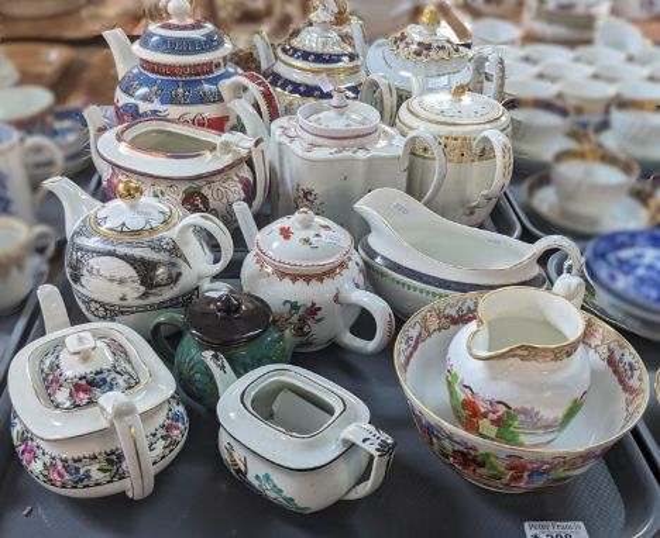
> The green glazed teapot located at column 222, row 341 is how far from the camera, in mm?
It's roughly 1039 millimetres from the lens.
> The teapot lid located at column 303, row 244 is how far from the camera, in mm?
It's roughly 1125 millimetres from the lens.
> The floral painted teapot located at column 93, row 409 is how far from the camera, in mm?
It's roughly 959 millimetres from the lens.
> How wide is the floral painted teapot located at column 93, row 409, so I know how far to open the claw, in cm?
Approximately 14.7 centimetres.
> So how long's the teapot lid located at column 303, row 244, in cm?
Roughly 9.7 centimetres.
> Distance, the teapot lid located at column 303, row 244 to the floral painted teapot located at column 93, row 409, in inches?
approx 11.0 inches
